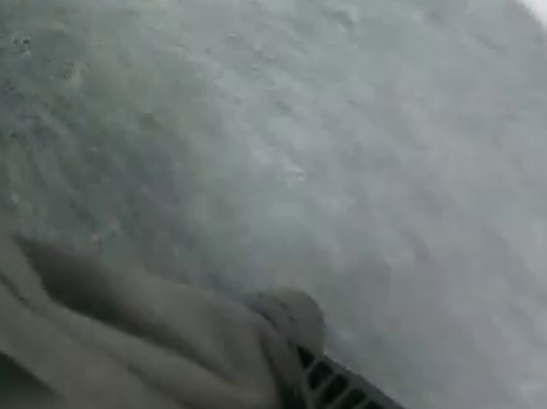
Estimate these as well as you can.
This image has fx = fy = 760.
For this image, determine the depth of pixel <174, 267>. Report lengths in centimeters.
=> About 30.6 cm from the camera.
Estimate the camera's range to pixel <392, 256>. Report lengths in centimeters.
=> Roughly 34.9 cm from the viewpoint.
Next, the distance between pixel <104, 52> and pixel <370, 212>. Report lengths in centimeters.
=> About 13.7 cm, straight-line.
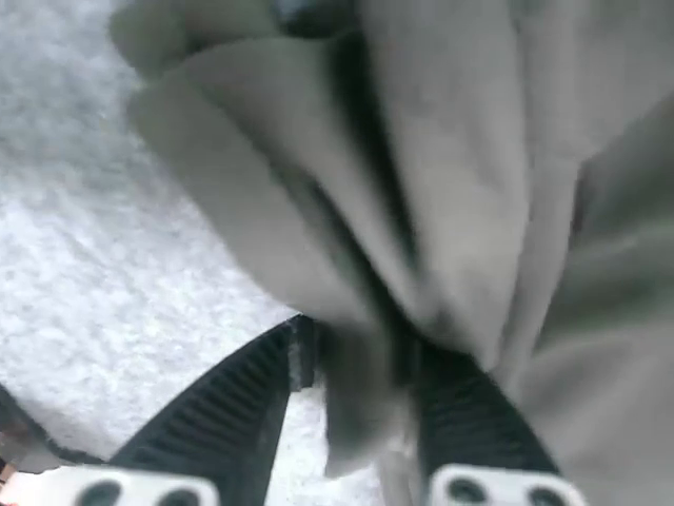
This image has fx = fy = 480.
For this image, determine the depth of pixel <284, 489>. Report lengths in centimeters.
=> About 23.1 cm from the camera.
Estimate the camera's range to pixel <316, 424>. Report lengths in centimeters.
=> Roughly 19.1 cm from the viewpoint.
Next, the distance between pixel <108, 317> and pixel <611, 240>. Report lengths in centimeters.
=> About 15.4 cm, straight-line.
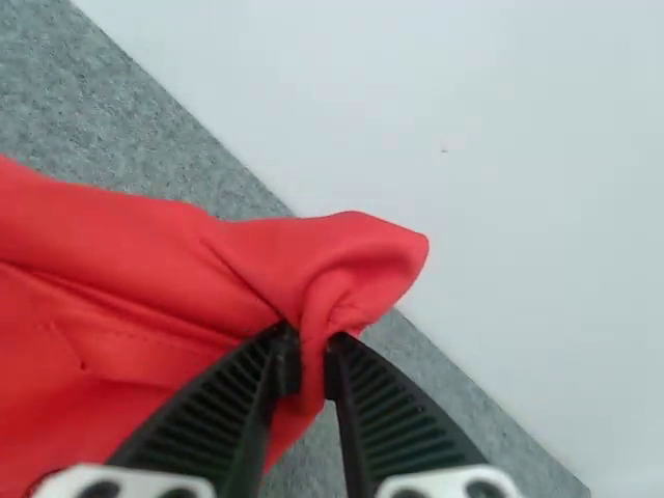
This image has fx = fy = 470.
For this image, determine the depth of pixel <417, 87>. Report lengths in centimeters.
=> About 31.7 cm from the camera.
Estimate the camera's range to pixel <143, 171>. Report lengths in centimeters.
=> Roughly 30.8 cm from the viewpoint.
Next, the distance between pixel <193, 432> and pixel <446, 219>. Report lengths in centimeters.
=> About 31.3 cm, straight-line.
